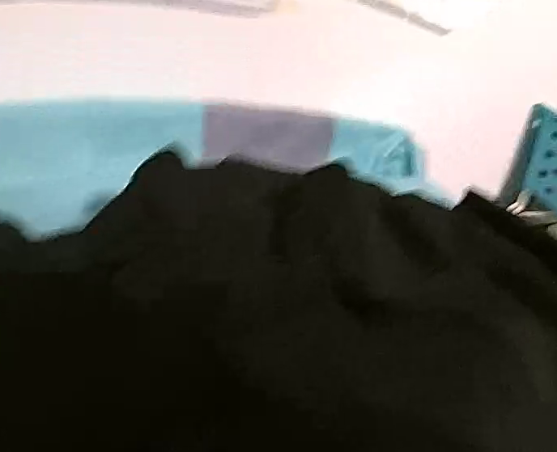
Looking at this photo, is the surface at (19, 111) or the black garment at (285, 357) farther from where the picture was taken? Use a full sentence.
From the camera's viewpoint, the farther of the surface at (19, 111) and the black garment at (285, 357) is the surface at (19, 111).
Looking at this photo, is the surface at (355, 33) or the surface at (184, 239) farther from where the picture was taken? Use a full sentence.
From the camera's viewpoint, the farther of the surface at (355, 33) and the surface at (184, 239) is the surface at (355, 33).
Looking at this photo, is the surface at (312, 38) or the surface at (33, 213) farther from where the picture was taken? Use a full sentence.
From the camera's viewpoint, the farther of the surface at (312, 38) and the surface at (33, 213) is the surface at (312, 38).
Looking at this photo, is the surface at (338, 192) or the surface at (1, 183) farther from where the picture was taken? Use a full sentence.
From the camera's viewpoint, the farther of the surface at (338, 192) and the surface at (1, 183) is the surface at (1, 183).
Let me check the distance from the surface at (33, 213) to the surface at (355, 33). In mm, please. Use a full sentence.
In the real scene, the surface at (33, 213) and the surface at (355, 33) are separated by 396 millimeters, point to point.
